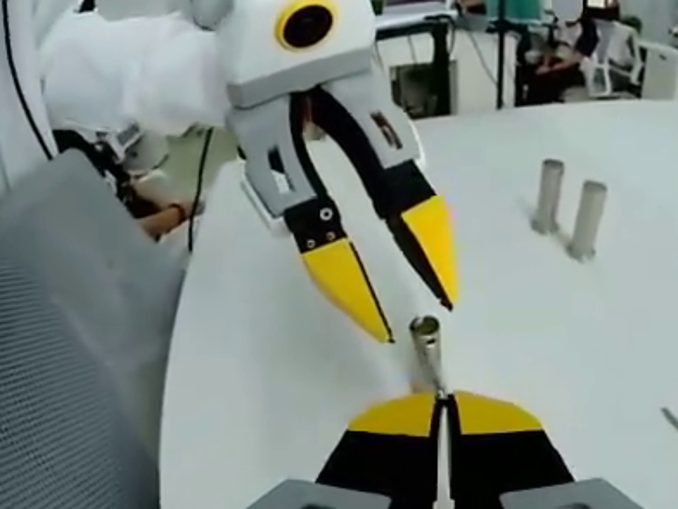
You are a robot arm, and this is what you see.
Looking through the camera, the metal pin near 424,350 is about 158mm away.
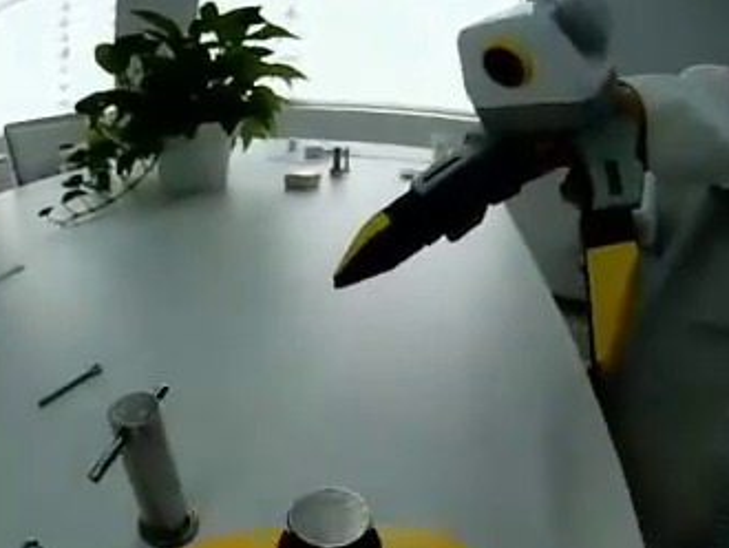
Looking through the camera, the plant near 180,85 is about 708mm away.
